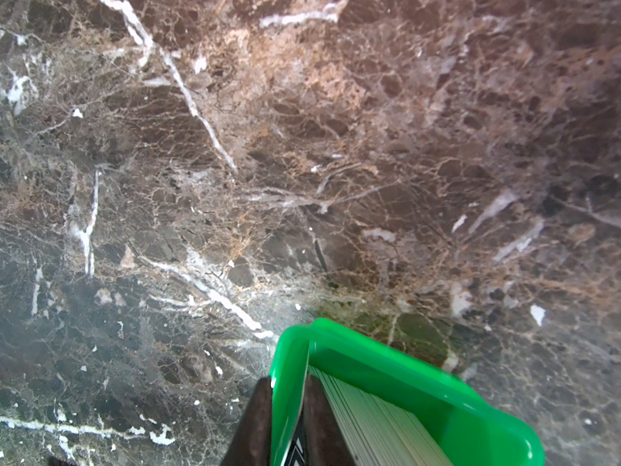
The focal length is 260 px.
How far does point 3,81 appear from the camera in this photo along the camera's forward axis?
0.18 meters

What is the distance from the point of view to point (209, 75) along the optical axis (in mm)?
150

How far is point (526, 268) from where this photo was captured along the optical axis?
12.5cm

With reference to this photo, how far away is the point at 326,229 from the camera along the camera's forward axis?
0.463ft

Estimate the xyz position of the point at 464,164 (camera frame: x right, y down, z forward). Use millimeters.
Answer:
(70, -29, 128)

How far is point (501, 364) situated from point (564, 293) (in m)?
0.04

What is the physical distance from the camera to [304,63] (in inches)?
5.49

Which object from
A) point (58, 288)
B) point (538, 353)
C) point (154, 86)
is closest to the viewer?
point (538, 353)

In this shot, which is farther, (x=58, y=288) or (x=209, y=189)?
(x=58, y=288)

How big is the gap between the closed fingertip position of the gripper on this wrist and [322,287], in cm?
5.9

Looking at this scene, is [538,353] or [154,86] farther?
[154,86]

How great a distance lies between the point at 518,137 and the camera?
4.87 inches

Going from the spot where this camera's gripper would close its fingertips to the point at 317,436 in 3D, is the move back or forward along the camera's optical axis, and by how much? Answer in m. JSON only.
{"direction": "back", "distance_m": 0.029}

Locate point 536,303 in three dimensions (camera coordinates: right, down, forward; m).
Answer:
(0.100, 0.029, 0.125)

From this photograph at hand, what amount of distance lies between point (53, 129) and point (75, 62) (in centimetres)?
4.7

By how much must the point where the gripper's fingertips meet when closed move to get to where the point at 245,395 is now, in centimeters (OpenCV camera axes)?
(-3.0, 4.0, 6.2)

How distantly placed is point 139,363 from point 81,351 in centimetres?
5.5

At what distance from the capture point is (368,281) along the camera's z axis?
0.453 ft

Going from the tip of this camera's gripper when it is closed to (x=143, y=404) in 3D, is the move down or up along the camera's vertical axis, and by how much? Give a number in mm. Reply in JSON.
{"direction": "down", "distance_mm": 60}

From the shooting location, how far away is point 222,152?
150 millimetres

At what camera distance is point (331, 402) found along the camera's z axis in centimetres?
10.5

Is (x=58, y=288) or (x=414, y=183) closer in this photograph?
(x=414, y=183)

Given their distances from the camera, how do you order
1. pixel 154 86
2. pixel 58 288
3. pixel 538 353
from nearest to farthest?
pixel 538 353
pixel 154 86
pixel 58 288

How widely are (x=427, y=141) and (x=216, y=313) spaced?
0.476 feet

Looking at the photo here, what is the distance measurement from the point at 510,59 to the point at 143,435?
0.965ft

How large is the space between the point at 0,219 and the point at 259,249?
0.754 feet

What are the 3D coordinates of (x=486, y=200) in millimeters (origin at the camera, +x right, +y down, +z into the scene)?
(79, -13, 127)
